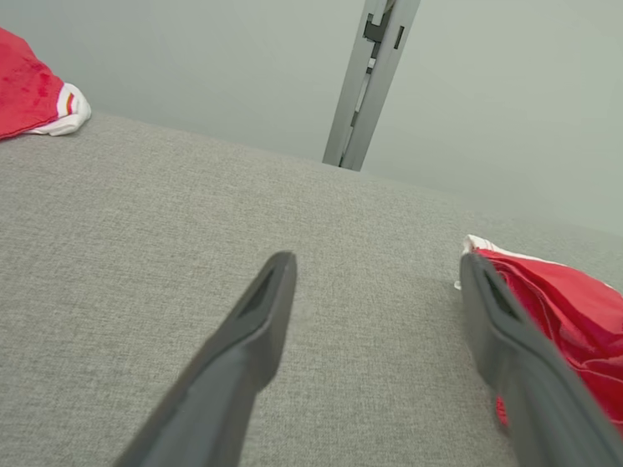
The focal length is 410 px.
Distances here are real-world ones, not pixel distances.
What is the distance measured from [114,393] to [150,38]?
0.598m

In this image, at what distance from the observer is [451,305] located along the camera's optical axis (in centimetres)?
27.9

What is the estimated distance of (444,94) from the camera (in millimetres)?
702

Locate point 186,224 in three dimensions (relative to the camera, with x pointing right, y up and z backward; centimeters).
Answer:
(-8.3, 0.6, -28.9)

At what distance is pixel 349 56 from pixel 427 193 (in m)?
0.332

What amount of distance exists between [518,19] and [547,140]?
0.795ft

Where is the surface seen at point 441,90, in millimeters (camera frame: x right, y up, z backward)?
(229, 252, -698)

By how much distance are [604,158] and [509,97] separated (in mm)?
279

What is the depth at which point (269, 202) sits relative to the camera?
339mm

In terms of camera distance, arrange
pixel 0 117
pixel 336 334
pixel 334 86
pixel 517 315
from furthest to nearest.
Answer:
pixel 334 86 → pixel 0 117 → pixel 336 334 → pixel 517 315

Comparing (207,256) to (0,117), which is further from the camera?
(0,117)

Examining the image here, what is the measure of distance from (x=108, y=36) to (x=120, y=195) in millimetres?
457

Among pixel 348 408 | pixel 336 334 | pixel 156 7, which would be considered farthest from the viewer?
pixel 156 7

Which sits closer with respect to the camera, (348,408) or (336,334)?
(348,408)

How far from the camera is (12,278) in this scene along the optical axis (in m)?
0.223

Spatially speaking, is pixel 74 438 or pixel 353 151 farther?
pixel 353 151

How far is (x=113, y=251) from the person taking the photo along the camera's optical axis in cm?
25.3

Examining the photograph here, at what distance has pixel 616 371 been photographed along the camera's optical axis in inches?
7.56

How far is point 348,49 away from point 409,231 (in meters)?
0.423

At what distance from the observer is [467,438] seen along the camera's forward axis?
201mm

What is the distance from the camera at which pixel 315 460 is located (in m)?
0.179

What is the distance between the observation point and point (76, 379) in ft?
0.616

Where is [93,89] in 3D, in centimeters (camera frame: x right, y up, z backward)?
(-33.5, 22.3, -67.7)
